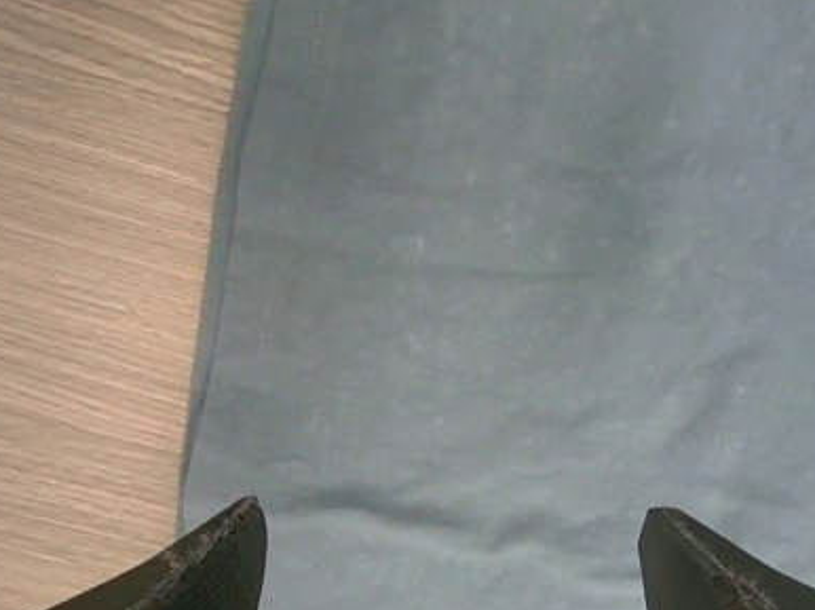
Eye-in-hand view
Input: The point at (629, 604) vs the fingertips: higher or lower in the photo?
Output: In the photo, the point at (629, 604) appears lower than the fingertips.
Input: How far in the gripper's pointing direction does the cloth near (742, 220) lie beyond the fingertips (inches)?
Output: 5.6 in from the fingertips.
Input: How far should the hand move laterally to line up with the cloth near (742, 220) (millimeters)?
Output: Just about 91 mm to the right.
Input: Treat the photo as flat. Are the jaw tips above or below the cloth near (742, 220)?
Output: The jaw tips appear below the cloth near (742, 220) in the photo.
